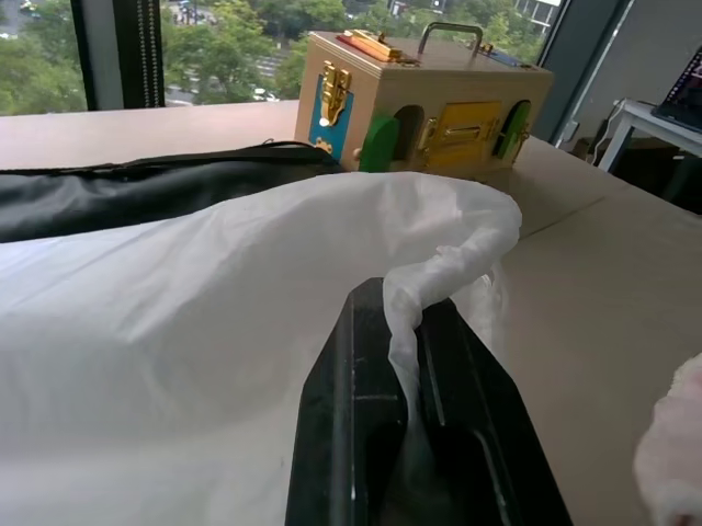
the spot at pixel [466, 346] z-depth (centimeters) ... 7
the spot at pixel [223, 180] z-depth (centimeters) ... 34
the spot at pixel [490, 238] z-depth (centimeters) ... 9
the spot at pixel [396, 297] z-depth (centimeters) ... 7
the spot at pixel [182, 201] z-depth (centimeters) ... 32
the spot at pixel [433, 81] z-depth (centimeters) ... 38
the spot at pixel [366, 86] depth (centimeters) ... 37
